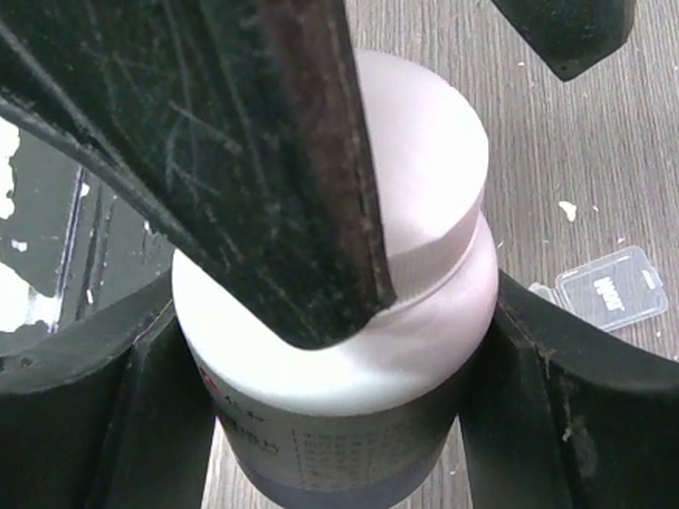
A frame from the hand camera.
Q: fingers to the white bottle near (335, 430) how far
Reply in plain English.
A: Around 0.062 meters to the white bottle near (335, 430).
